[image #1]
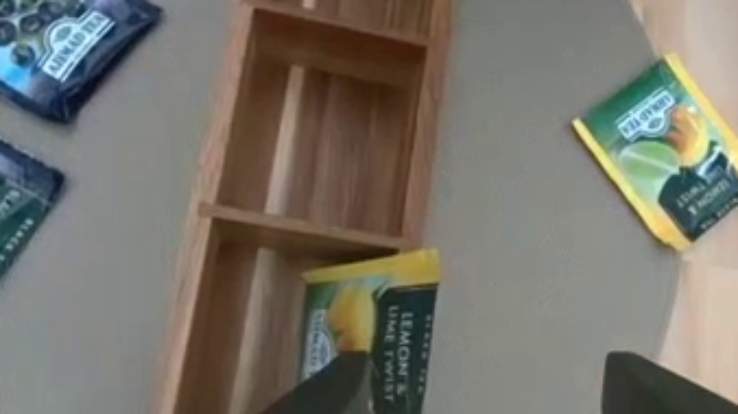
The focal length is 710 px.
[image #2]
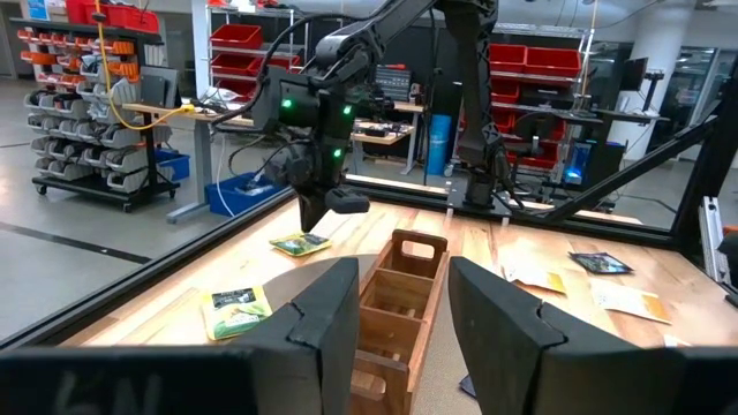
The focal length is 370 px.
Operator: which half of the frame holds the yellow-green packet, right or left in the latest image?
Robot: left
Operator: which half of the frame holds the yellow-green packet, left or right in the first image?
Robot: right
